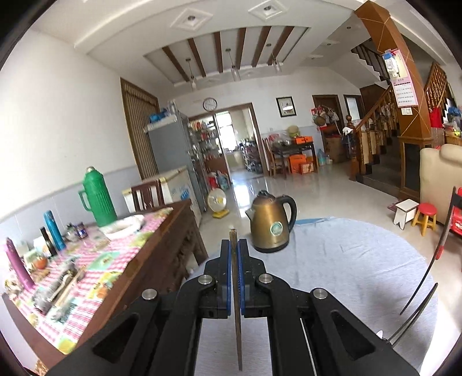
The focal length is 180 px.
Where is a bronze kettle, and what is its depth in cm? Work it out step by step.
Pixel: (270, 229)
Endpoints: (262, 252), (275, 196)
Apparent size = √((275 - 262)² + (252 - 196)²) = 57 px
True size ≈ 22.1 cm
Depth = focal length · true size / apparent size = 180 · 22.1 / 57 = 69.8 cm
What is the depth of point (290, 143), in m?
3.840
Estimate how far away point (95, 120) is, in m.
1.388
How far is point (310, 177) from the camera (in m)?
3.584
